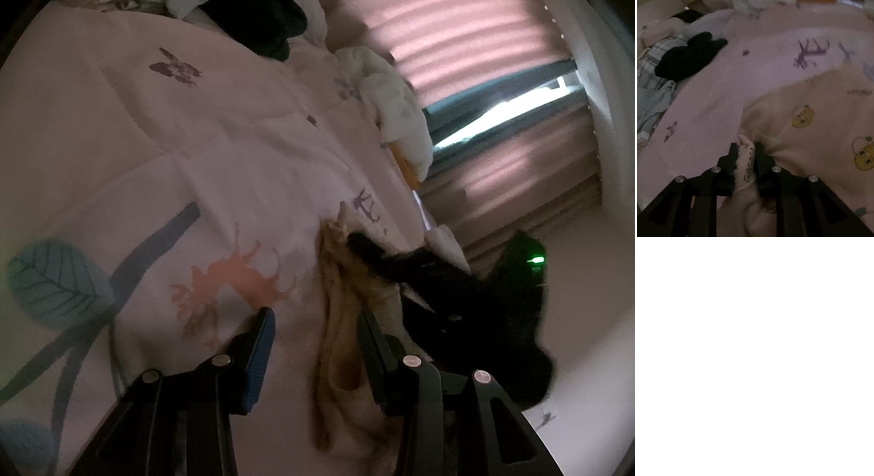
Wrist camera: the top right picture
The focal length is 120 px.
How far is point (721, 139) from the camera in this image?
0.17 metres

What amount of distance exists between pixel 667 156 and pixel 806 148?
0.24 metres

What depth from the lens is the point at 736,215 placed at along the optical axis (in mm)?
73

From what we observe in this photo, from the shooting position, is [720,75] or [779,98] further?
[720,75]

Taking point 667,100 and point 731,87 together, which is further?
point 667,100

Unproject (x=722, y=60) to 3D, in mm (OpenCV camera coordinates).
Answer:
(-102, -186, 350)

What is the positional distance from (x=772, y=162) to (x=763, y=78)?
0.16m

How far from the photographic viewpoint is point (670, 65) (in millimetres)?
373

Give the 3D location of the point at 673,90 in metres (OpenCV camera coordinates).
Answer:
(-0.284, -0.101, 0.350)

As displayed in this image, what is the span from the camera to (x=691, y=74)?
0.39 m

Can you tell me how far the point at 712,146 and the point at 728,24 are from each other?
1.965 feet

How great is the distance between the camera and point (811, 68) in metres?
0.18

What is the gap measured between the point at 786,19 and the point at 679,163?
0.54 metres

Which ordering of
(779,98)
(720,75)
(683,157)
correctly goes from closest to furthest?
(779,98) < (683,157) < (720,75)

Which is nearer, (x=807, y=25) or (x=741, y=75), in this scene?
(x=741, y=75)

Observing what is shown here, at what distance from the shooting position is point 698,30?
513 millimetres

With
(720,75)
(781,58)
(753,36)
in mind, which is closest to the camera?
(781,58)

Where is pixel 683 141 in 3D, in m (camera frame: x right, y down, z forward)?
(-0.131, 0.043, 0.195)

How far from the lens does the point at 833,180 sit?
0.08 metres

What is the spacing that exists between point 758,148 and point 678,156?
0.528 feet

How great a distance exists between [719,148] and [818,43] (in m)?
0.30

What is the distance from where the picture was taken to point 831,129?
0.11 meters

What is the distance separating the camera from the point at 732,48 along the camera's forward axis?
39.6cm
